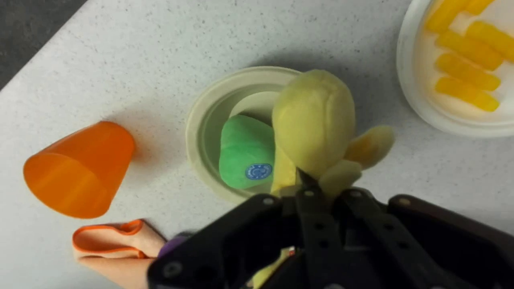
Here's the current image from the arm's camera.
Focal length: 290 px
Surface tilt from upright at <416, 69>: 46 deg
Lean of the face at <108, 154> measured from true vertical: 11 deg
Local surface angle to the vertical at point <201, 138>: 42 deg
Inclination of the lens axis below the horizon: 56 deg
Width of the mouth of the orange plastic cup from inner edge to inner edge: 7 cm
